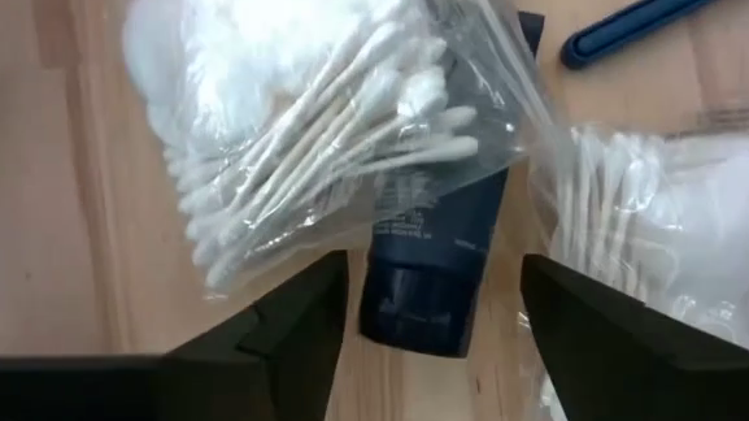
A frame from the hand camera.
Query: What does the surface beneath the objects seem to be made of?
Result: Wood
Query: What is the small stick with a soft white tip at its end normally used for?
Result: Cleaning or applying things
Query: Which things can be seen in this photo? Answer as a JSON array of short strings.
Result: ["clear plastic bags", "cotton swabs", "cotton pads", "dark blue tube", "dark blue handle-like object", "wooden surface", "black gripper fingers"]
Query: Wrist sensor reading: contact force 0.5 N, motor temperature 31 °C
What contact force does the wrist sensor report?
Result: 0.5 N
